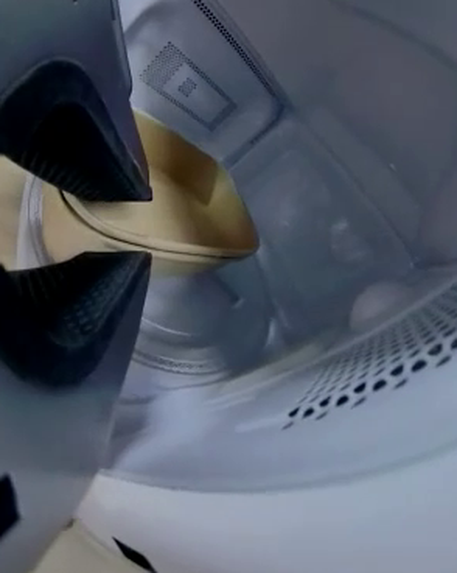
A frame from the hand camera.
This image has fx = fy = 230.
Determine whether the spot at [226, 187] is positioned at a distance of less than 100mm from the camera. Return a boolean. False
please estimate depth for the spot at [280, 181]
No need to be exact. 294mm
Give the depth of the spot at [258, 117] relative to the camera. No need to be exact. 288mm
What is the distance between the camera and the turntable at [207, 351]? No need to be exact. 188mm
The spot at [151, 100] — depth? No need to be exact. 229mm
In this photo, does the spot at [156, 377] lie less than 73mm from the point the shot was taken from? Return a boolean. False
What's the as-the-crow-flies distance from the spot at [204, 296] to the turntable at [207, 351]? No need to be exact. 50mm
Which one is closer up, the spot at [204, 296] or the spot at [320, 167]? The spot at [204, 296]
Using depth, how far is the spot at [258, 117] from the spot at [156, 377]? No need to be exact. 345mm
